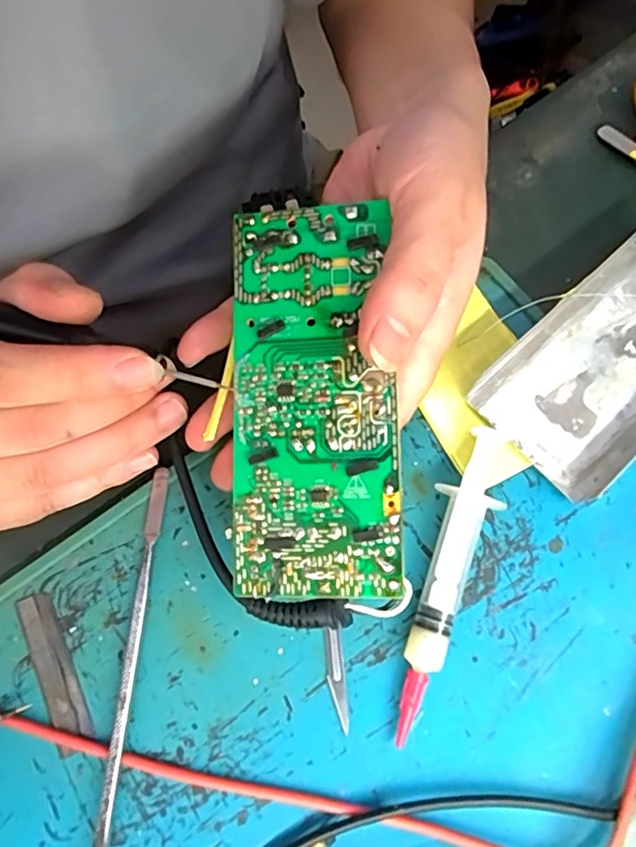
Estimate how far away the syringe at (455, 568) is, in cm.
20.8
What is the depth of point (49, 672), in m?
0.204
